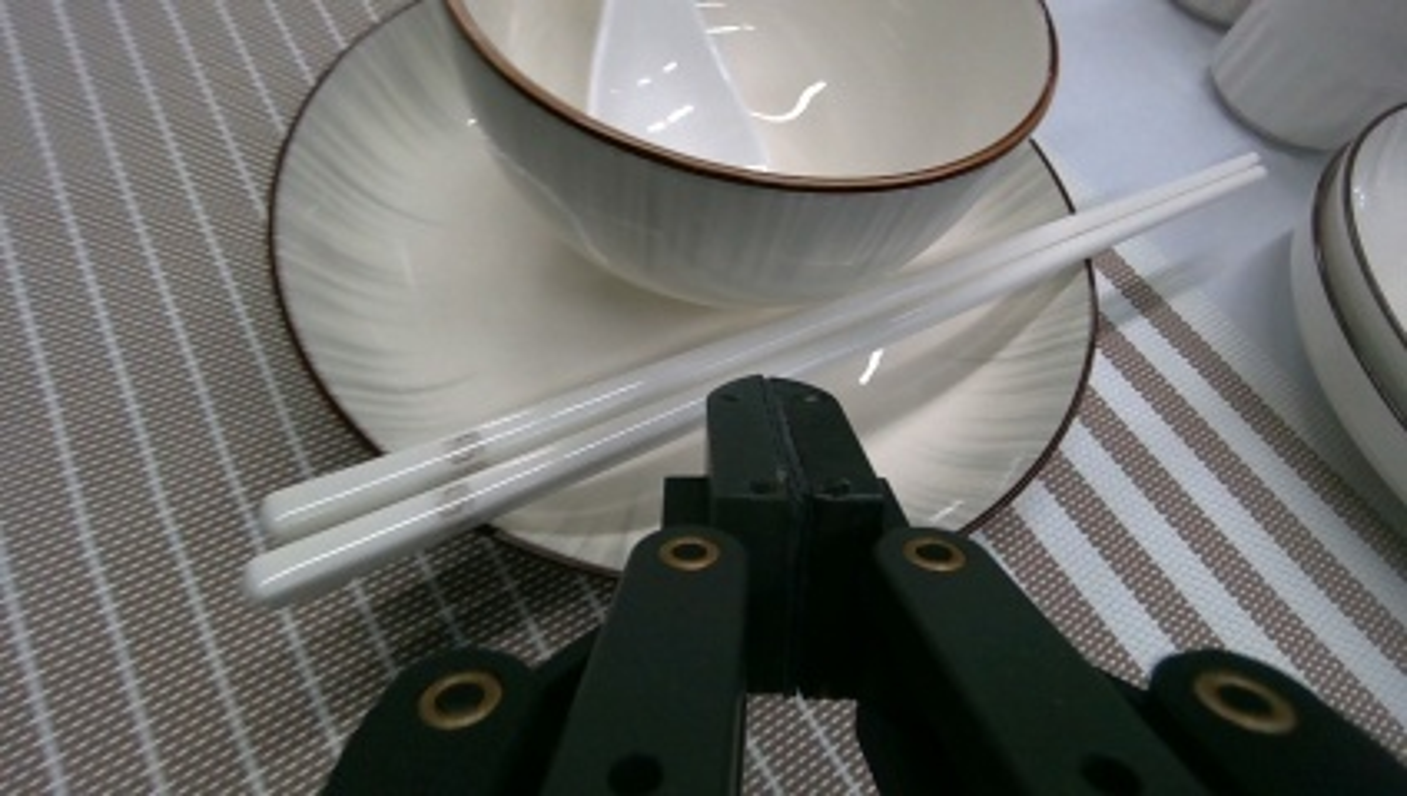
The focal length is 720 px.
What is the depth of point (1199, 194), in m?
0.18
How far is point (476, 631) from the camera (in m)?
0.14
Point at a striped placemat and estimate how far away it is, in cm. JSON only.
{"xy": [1192, 535], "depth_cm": 17.4}
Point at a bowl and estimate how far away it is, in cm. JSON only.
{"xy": [890, 94], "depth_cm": 17.6}
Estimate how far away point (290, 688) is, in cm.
12.8
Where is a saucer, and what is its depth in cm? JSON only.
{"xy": [452, 313], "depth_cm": 16.3}
